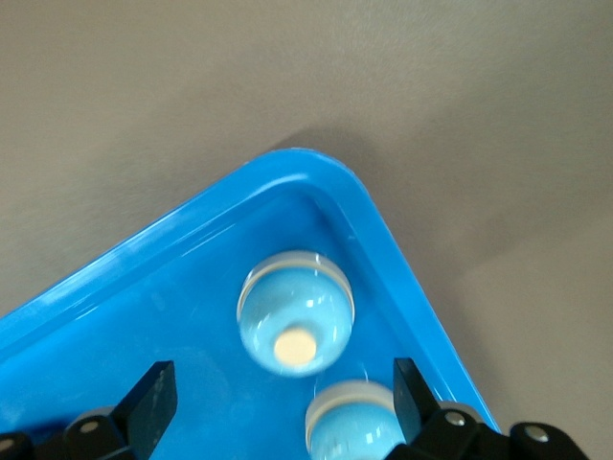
Query: I'd like the distance from the camera to the spot at pixel 307,16. Answer in a sentence.
Result: It's 171 mm away.
Query: Which one is closer to the lens, the spot at pixel 381,340 or the spot at pixel 106,129, in this image? Answer in a sentence.
Result: Pretty sure it's the spot at pixel 106,129.
Query: How far is the spot at pixel 253,374 from me, looking through this camera? Answer in a sentence.
Result: It's about 231 mm away.
